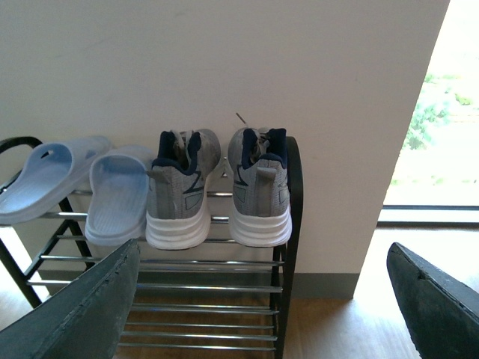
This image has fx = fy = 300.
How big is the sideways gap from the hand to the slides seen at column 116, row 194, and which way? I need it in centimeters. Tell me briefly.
19.0 centimeters to the left, roughly.
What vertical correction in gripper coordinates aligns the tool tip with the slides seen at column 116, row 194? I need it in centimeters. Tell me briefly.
It's 16.3 centimeters down.
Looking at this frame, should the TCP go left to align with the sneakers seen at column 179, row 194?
yes
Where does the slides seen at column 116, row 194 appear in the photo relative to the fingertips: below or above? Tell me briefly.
In the photo, the slides seen at column 116, row 194 is above the fingertips.
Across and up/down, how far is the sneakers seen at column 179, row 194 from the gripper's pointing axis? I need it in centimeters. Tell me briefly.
Go 7.4 centimeters to the left and 10.5 centimeters down.
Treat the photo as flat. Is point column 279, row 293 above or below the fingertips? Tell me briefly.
In the photo, point column 279, row 293 is below the fingertips.
